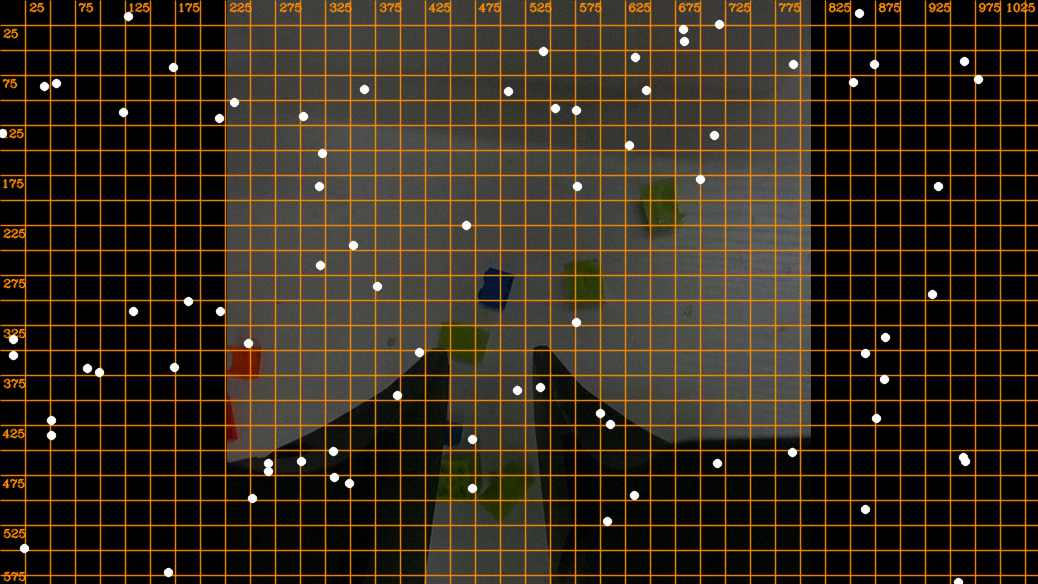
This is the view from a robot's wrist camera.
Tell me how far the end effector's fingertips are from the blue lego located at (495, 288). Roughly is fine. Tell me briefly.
Right now, the blue lego located at (495, 288) is 57mm from the gripper tips.

